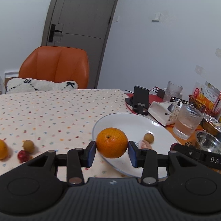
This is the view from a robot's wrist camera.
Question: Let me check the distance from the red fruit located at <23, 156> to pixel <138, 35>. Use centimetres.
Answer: 133.2 cm

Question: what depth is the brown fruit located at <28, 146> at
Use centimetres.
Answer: 19.2 cm

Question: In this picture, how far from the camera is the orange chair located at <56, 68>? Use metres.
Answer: 0.728 m

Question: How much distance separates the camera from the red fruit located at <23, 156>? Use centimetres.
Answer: 17.3 cm

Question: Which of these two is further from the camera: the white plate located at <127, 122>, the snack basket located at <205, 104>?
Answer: the snack basket

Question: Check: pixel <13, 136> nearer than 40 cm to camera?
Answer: yep

